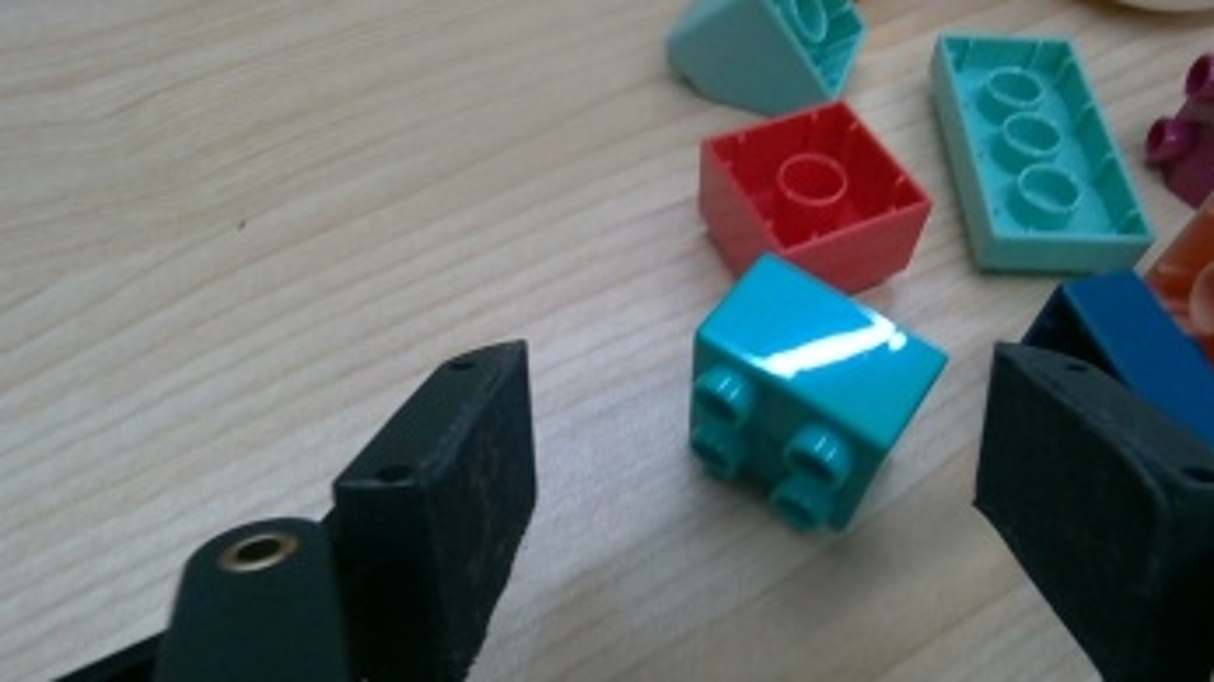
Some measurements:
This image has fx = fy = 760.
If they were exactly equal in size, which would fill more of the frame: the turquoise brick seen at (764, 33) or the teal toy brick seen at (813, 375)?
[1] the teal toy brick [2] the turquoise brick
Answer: [1]
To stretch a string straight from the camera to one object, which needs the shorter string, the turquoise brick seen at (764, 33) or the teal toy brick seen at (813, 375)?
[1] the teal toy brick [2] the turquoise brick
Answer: [1]
